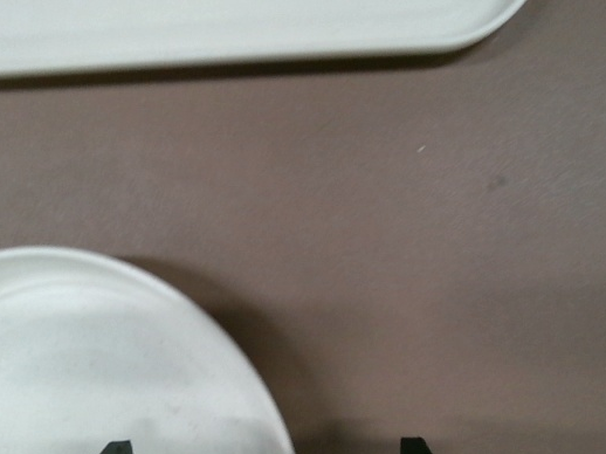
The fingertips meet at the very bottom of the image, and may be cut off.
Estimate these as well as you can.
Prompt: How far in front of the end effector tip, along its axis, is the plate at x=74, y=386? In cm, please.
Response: 2.8cm

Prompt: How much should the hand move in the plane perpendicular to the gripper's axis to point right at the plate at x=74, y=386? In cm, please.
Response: left: 8.3cm, up: 1.3cm

